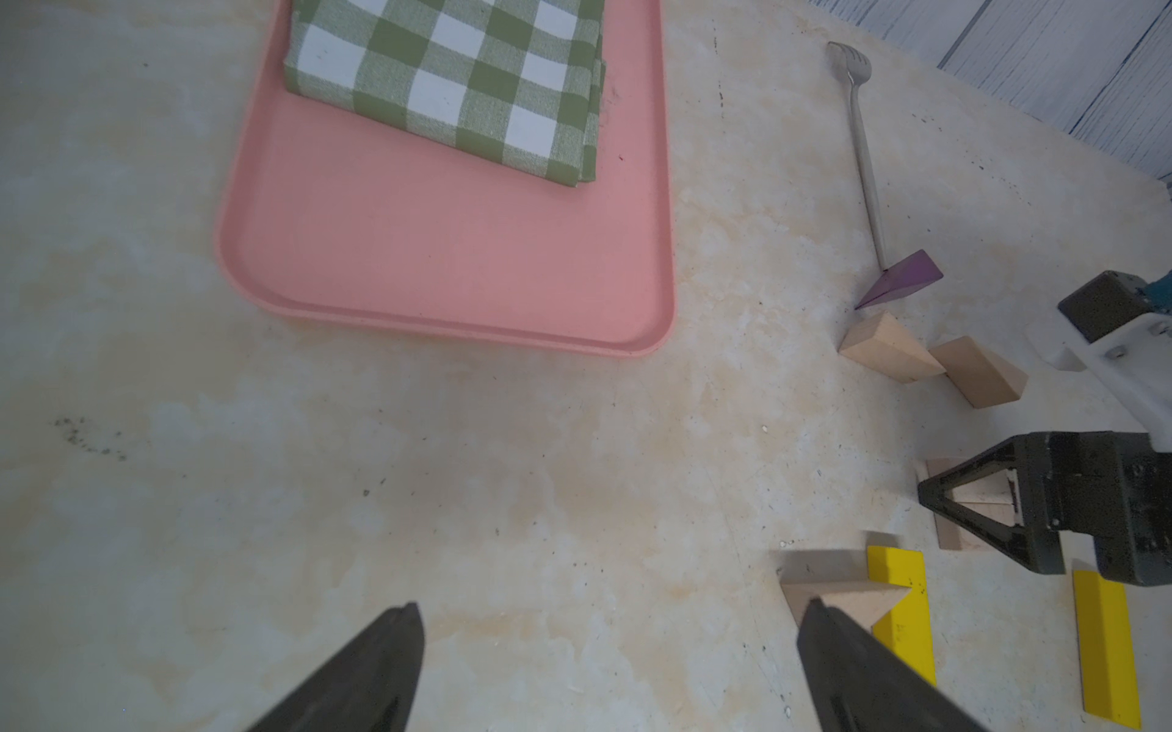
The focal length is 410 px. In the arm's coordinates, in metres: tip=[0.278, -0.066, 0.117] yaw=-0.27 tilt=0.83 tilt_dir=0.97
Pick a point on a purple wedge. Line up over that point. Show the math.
Purple wedge: pixel (903, 284)
Going straight down, the gripper lands at: (518, 562)
Offset right in the picture: about 0.263 m
Offset up in the picture: about 0.166 m
Picture right, in the arm's axes = (cos(yaw), sin(yaw)) = (cos(-0.27), sin(-0.27)) = (0.964, -0.267)
Picture up, in the arm's axes = (-sin(yaw), cos(yaw)) = (0.267, 0.964)
Move = offset right * picture right + offset up * picture up = 0.263 * (0.964, -0.267) + 0.166 * (0.267, 0.964) = (0.298, 0.090) m
New position = tip + move = (0.278, -0.066) + (0.298, 0.090) = (0.576, 0.024) m
Distance to move = sqrt(0.298^2 + 0.090^2) = 0.311 m
Lined up to begin with (within 0.02 m)? 0.311 >= 0.02, so no
